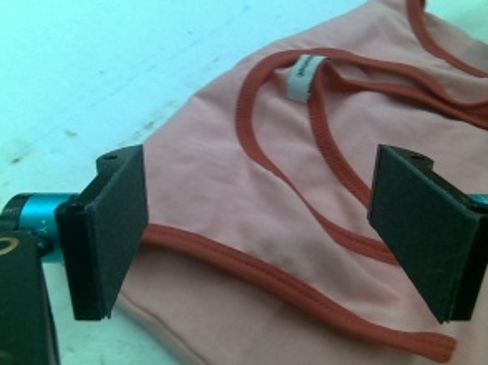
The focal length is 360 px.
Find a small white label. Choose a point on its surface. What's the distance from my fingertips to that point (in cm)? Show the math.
Where the fingertips would meet: pixel (260, 186), depth ≈ 11.2 cm
Small white label: pixel (306, 78), depth ≈ 21.0 cm
Ahead = object depth - fingertip depth = 21.0 - 11.2 = 9.8 cm
Right of the fingertips ≈ 3.6 cm
Down from the fingertips ≈ -5.7 cm
Distance = √(ahead² + right² + down²) = √(9.8² + 3.6² + (-5.7)²) = 11.9 cm
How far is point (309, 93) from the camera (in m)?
0.21
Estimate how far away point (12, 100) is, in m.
0.23
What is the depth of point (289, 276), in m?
0.15
